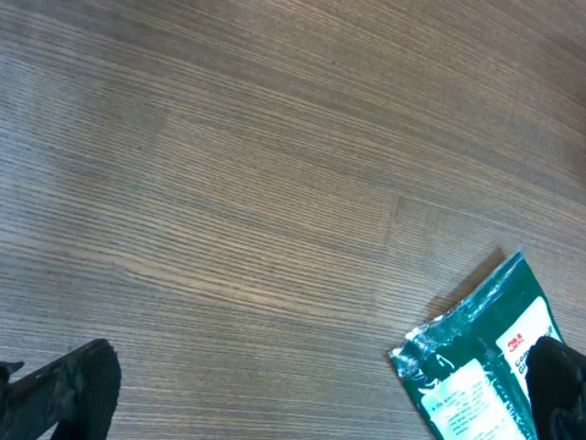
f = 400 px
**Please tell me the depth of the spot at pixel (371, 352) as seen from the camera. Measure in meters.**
It's roughly 0.271 m from the lens.

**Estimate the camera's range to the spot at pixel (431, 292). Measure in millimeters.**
About 288 mm from the camera.

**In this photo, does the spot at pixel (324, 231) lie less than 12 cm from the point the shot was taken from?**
No

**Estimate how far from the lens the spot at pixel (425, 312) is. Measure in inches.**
11.2 in.

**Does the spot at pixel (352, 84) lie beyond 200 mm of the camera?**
Yes

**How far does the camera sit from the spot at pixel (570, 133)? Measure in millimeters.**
Somewhere near 342 mm.

